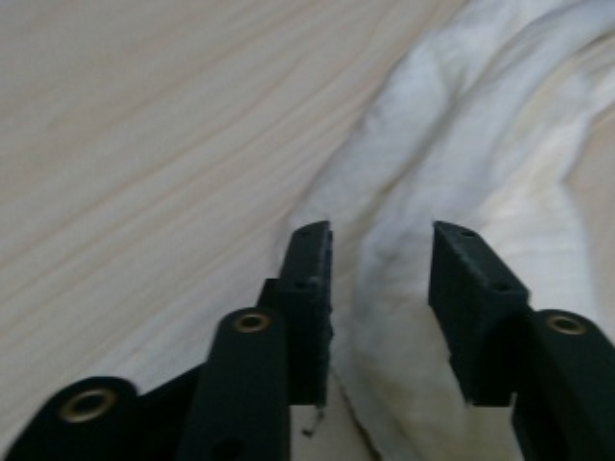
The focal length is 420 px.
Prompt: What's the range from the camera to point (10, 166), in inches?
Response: 7.3 inches.

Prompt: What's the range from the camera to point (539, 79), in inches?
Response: 6.7 inches.

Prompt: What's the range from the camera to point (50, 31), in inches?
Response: 8.9 inches.

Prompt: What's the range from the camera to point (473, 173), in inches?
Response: 6.2 inches.

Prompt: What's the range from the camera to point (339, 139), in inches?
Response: 7.1 inches.

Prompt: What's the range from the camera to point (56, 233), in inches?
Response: 6.6 inches.

